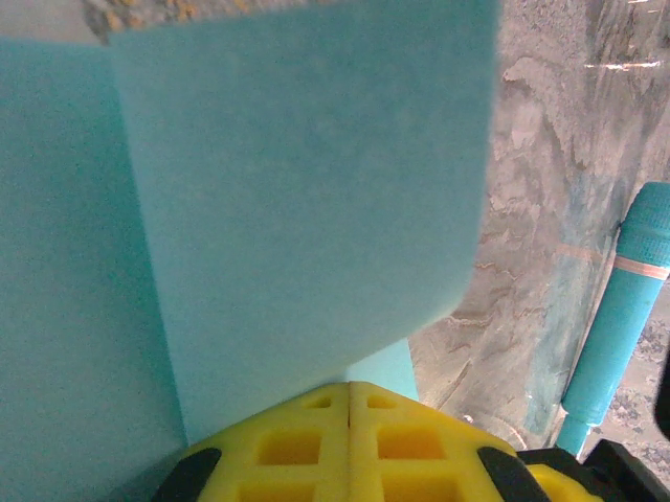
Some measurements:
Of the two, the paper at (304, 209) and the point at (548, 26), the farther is the point at (548, 26).
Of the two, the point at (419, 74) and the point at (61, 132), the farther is the point at (419, 74).
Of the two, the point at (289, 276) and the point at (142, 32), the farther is the point at (289, 276).
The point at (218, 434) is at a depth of 6.8 centimetres.
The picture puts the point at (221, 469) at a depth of 5.8 centimetres.
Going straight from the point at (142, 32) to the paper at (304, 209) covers 3.3 centimetres.
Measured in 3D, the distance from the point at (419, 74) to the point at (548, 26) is 7.2 centimetres.
